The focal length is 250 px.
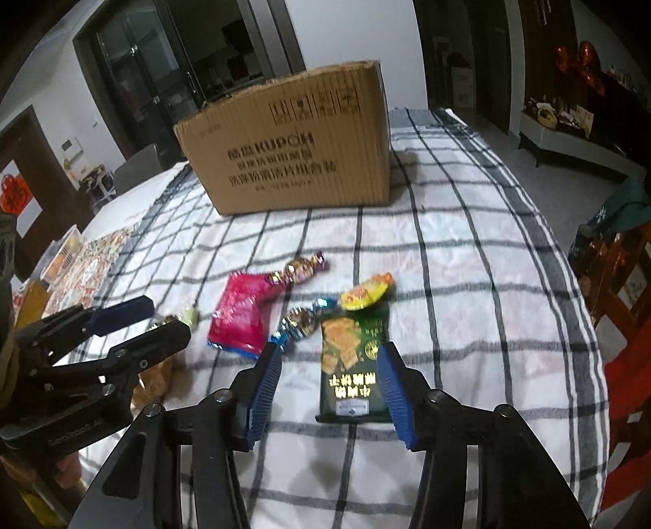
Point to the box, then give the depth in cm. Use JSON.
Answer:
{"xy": [293, 150], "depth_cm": 22.3}

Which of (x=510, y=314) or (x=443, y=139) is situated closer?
(x=510, y=314)

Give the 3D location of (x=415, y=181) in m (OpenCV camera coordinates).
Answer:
(0.107, -0.124, 0.283)

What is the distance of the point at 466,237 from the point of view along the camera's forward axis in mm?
214

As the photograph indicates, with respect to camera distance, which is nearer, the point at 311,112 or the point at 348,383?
the point at 348,383

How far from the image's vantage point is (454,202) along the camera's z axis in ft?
0.810

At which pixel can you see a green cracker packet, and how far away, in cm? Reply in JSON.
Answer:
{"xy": [351, 358], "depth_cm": 16.2}

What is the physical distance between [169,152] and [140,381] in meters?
1.993

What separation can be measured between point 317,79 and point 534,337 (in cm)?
27.0

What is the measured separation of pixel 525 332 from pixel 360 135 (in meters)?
0.215

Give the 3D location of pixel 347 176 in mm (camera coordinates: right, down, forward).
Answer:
(18, -105, 237)

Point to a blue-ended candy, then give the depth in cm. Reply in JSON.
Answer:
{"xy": [301, 321], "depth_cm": 18.7}

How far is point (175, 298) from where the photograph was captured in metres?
0.254

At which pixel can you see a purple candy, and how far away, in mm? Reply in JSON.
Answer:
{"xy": [301, 268], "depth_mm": 216}

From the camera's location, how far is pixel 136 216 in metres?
0.482

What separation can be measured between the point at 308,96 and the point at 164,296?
273 millimetres

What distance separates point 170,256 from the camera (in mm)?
311

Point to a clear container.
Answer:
[65, 252]

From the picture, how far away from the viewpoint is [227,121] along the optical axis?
0.666ft

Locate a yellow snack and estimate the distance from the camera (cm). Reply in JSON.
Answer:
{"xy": [366, 294], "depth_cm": 18.2}

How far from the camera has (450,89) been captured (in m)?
2.173

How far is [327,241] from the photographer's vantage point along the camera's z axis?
0.827 ft

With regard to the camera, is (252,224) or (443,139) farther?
(443,139)
